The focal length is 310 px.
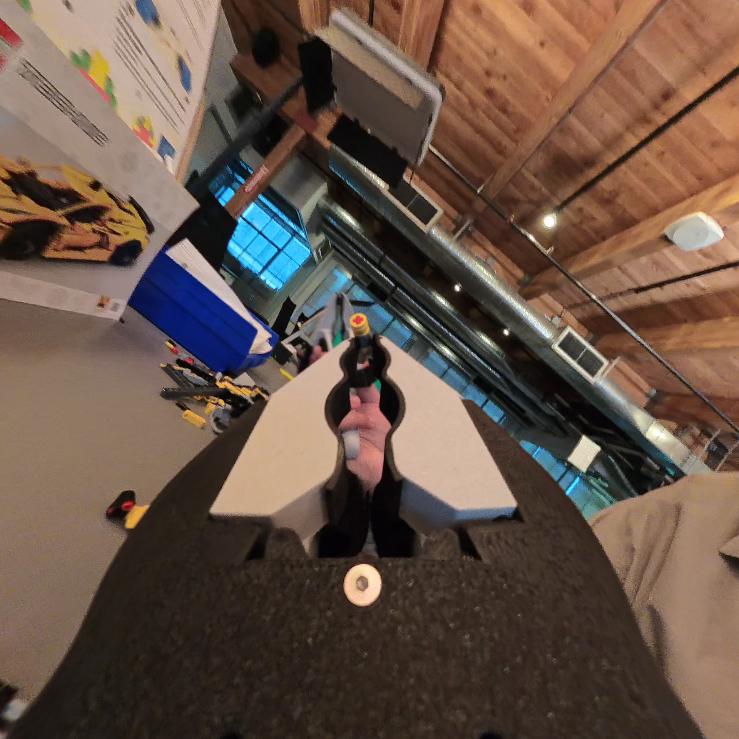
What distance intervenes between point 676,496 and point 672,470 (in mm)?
5290

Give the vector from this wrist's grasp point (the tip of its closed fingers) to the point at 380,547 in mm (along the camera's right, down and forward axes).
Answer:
(10, 181, 137)

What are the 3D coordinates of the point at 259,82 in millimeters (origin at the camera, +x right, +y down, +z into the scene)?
(-1410, -3701, 3994)

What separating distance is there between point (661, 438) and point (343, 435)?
520.5cm

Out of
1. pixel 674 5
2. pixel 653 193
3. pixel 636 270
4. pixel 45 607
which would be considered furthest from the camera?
pixel 636 270

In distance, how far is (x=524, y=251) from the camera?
401.0cm

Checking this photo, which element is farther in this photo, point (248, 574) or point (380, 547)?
point (380, 547)

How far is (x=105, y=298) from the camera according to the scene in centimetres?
38.0

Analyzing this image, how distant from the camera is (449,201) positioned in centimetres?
418.1

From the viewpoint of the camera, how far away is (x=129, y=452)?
9.03 inches

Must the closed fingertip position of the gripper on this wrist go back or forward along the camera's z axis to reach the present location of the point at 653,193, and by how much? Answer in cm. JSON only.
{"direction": "forward", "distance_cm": 234.1}

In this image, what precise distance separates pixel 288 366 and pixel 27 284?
0.928 m

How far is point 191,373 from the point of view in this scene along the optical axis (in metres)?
0.412

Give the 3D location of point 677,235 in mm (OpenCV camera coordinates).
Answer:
(2165, -939, 2176)

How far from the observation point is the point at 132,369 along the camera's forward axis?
0.333 metres

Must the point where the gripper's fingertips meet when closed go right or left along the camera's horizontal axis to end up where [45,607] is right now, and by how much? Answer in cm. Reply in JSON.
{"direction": "left", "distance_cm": 13.0}

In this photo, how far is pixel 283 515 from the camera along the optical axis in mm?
64

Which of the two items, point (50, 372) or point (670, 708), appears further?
point (50, 372)

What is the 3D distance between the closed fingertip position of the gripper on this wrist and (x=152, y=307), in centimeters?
50.1

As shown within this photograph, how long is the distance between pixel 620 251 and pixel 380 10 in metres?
3.014

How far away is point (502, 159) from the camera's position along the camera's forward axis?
10.260ft

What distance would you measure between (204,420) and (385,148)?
82.8 centimetres

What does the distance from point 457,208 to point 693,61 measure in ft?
8.249

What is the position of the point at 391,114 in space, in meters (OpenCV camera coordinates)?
(0.049, -0.577, 0.702)

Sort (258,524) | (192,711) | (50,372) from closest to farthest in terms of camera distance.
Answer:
1. (192,711)
2. (258,524)
3. (50,372)

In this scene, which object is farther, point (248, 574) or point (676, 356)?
point (676, 356)

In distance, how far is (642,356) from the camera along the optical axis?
3.735 metres
